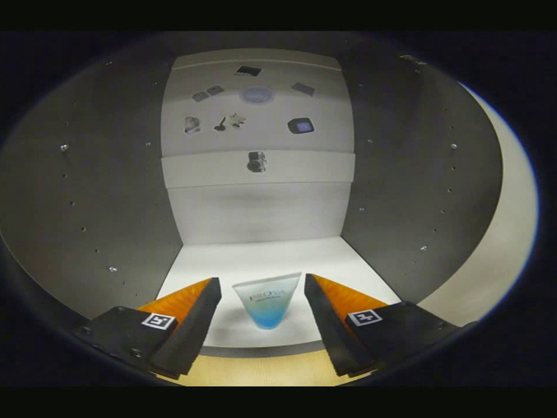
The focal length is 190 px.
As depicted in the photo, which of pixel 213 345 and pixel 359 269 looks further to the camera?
pixel 359 269

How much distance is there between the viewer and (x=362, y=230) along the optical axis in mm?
366

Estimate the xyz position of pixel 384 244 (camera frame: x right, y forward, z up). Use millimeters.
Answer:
(184, 287, -66)

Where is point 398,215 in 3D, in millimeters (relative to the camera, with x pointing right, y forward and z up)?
(184, 249, -8)

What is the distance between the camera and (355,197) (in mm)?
393

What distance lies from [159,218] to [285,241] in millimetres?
290

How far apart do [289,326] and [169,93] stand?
1.782ft

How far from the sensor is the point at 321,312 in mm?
105

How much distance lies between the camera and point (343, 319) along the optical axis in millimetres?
80

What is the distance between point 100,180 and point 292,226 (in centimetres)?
39.8

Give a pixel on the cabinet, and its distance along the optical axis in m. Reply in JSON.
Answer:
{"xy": [257, 255], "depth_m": 0.385}

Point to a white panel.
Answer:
[300,168]

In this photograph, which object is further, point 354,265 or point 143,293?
point 354,265

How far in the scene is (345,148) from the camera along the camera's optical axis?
384 mm

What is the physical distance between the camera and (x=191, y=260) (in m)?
0.36

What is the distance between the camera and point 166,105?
0.30m

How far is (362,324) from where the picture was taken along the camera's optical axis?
0.07m

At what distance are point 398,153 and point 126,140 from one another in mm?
415

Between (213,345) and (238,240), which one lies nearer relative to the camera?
(213,345)
